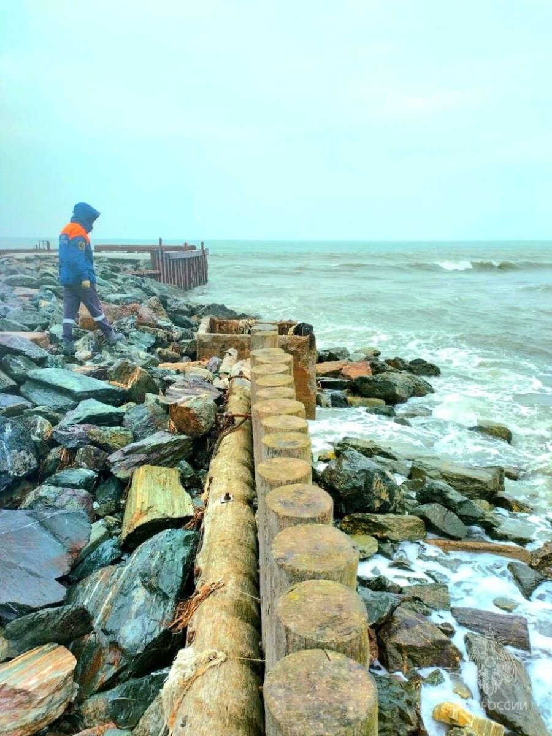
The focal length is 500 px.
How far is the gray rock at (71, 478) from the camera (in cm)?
396.7
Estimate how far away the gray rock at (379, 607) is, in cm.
331.2
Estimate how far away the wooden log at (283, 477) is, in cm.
253.3
